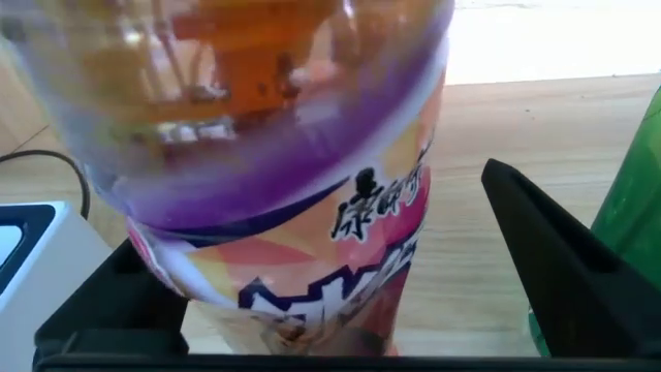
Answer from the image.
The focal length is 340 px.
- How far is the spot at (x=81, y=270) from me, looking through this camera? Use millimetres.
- 175 millimetres, roughly.
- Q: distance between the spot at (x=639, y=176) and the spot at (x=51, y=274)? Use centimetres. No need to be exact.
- ~23 centimetres
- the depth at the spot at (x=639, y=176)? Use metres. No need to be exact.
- Somewhere near 0.09 metres.
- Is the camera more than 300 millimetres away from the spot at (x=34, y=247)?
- no
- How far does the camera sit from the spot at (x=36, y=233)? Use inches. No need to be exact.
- I'd say 6 inches.
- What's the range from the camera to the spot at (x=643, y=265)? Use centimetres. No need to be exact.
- I'd estimate 10 centimetres.
